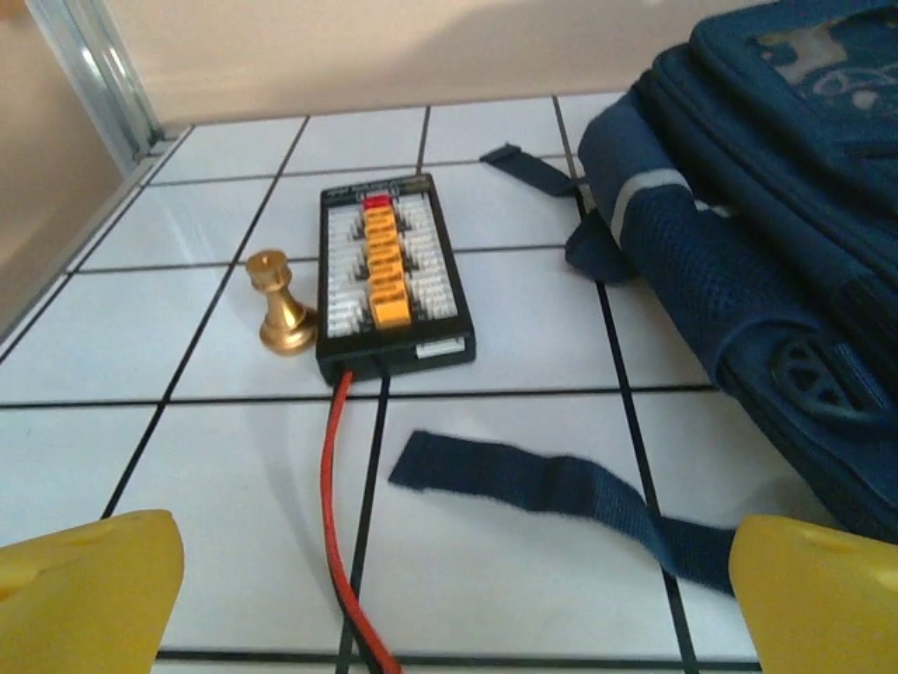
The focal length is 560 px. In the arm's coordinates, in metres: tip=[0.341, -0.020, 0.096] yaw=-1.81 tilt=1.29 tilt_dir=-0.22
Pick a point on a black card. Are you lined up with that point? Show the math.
Black card: at (387, 281)
Going straight down, the gripper lands: below the picture
Offset right in the picture ≈ -0.034 m
Offset up in the picture ≈ 0.156 m
Picture right, in the arm's axes = (cos(yaw), sin(yaw)) = (cos(-1.81), sin(-1.81)) = (-0.237, -0.972)
Picture up, in the arm's axes = (-sin(yaw), cos(yaw)) = (0.972, -0.237)
Move = offset right × picture right + offset up × picture up = -0.034 × (-0.237, -0.972) + 0.156 × (0.972, -0.237) = (0.160, -0.004) m
Target = tip + move = (0.341, -0.020) + (0.160, -0.004) = (0.501, -0.024) m
Distance to move = √(0.160² + (-0.004)²) = 0.160 m
Lined up (within 0.02 m)? 0.160 ≥ 0.02, so no
